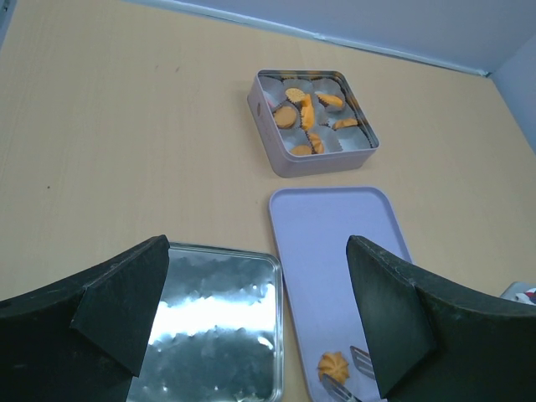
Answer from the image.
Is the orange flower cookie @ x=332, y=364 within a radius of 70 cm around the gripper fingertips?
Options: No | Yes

Yes

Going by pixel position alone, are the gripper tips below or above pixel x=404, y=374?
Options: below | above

above

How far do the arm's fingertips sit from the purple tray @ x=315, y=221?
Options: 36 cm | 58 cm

36 cm

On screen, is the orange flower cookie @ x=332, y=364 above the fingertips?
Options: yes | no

no

